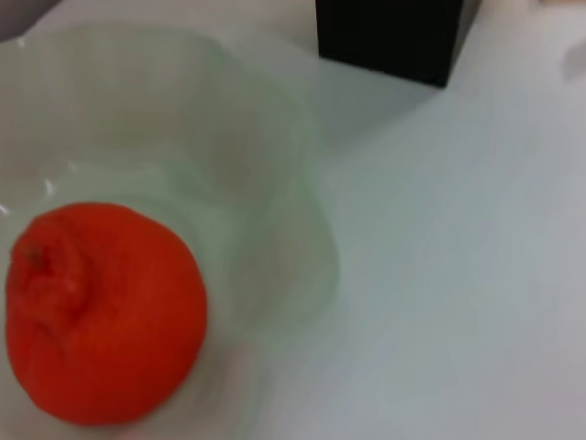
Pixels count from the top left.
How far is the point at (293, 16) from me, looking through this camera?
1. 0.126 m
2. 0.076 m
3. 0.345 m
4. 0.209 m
3.
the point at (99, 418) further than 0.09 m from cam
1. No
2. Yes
2.
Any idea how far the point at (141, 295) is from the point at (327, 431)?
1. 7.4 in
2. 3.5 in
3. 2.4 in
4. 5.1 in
2.
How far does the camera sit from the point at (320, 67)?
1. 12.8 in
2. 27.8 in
1.
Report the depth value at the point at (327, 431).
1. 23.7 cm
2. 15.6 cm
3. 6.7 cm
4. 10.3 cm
1.
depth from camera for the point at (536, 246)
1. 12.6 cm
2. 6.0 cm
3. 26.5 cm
3.
